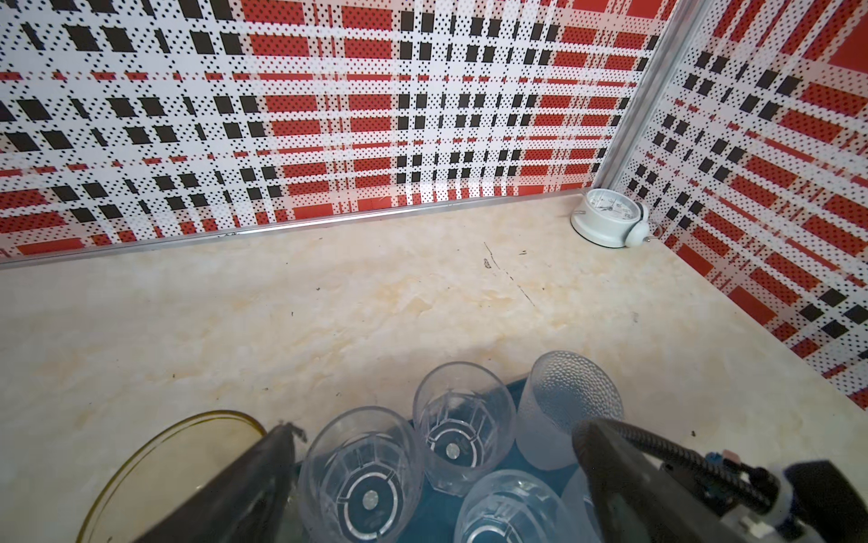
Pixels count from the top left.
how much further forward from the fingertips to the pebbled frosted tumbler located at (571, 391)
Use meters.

About 0.163 meters along the axis.

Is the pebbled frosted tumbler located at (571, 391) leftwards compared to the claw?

No

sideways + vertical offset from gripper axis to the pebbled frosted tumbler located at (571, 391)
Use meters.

It's 0.136 meters to the right and 0.158 meters down.

